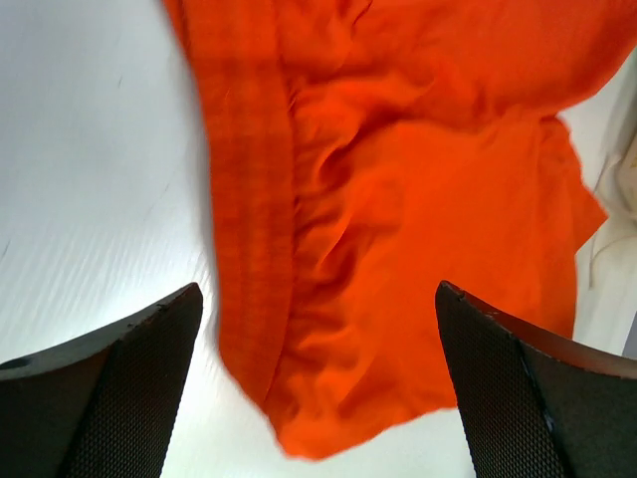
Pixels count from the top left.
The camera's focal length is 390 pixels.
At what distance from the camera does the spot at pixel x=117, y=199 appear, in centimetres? 20.3 centimetres
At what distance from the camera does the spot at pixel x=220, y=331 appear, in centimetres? 24.3 centimetres
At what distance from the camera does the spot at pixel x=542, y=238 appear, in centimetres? 42.5 centimetres
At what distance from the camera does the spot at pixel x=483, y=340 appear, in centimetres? 10.6 centimetres
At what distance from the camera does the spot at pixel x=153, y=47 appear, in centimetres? 19.9 centimetres
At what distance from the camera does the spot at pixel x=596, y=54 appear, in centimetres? 40.0 centimetres
